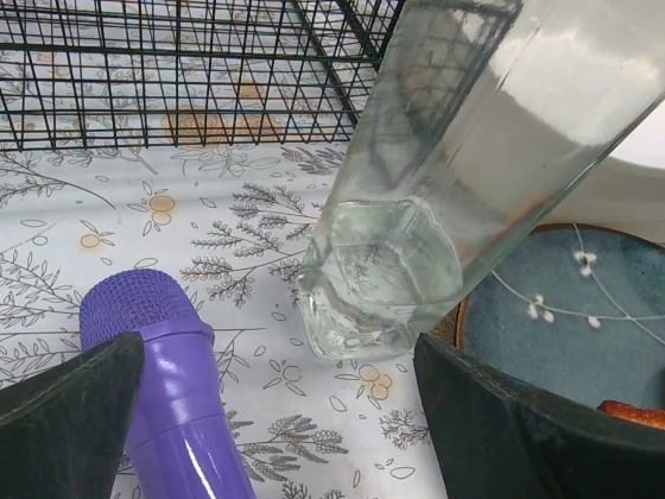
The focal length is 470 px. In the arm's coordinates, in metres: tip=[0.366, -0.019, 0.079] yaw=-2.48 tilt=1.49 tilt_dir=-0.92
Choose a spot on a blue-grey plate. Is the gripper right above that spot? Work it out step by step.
Blue-grey plate: pixel (571, 315)
Spot straight below the gripper: (251, 411)
Offset right in the picture ≈ 0.168 m
Offset up in the picture ≈ 0.062 m
Picture right, in the arm's axes = (cos(yaw), sin(yaw)) = (cos(-2.48), sin(-2.48)) = (-0.789, -0.614)
Picture up, in the arm's axes = (-sin(yaw), cos(yaw)) = (0.614, -0.789)
Move = offset right · picture right + offset up · picture up = 0.168 · (-0.789, -0.614) + 0.062 · (0.614, -0.789) = (-0.094, -0.152) m
Target = tip + move = (0.366, -0.019) + (-0.094, -0.152) = (0.272, -0.171) m
Distance to move = √((-0.094)² + (-0.152)²) = 0.179 m
Lined up (within 0.02 m)? 0.179 ≥ 0.02, so no
